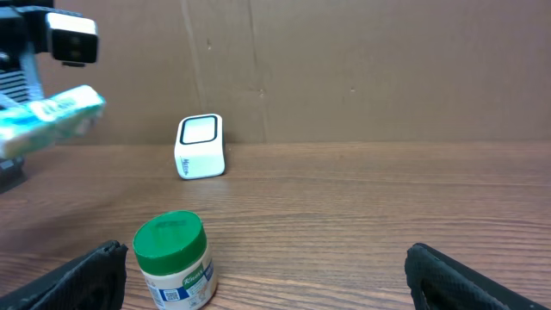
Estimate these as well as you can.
[request] Which of left or right would make the claim 'the black barcode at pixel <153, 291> isn't on the gripper's ___' the truth, judging by the camera view?
a) left
b) right
[reply] b)
[request] Suppose the picture is drawn on a screen starting at its bottom row. Which shows up first, the pale green packet at pixel <39, 123> or the black barcode?
a) the pale green packet
b) the black barcode
[reply] b)
[request] Discarding the one that sits lower in the picture, which of the pale green packet at pixel <39, 123> or the bottle at pixel <170, 244> is kept?
a) the bottle
b) the pale green packet
[reply] b)
[request] Pulling the bottle at pixel <170, 244> to centre it in the picture: is the trailing edge its right or left side?
a) left
b) right
[reply] a)
[request] From the camera's viewpoint, would 'go right of the black barcode' be a good hint for finding the pale green packet at pixel <39, 123>?
a) no
b) yes
[reply] a)
[request] If this photo were flipped horizontally, left to right, would the bottle at pixel <170, 244> be on the right or left side of the pale green packet at pixel <39, 123>?
a) left
b) right
[reply] a)
